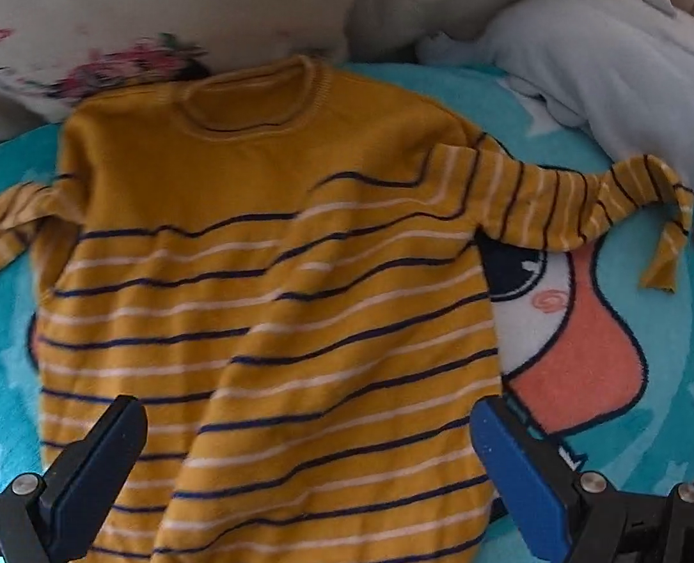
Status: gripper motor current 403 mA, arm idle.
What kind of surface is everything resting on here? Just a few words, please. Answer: A blue cartoon-print blanket
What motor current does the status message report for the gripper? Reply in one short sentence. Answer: The gripper motor current is 403 mA.
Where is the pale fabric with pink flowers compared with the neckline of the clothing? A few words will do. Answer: Behind it, to the left
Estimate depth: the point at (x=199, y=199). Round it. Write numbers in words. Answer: eleven inches
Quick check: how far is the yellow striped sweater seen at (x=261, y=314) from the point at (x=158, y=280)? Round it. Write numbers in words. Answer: three inches
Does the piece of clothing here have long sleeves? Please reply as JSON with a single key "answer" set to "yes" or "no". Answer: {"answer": "yes"}
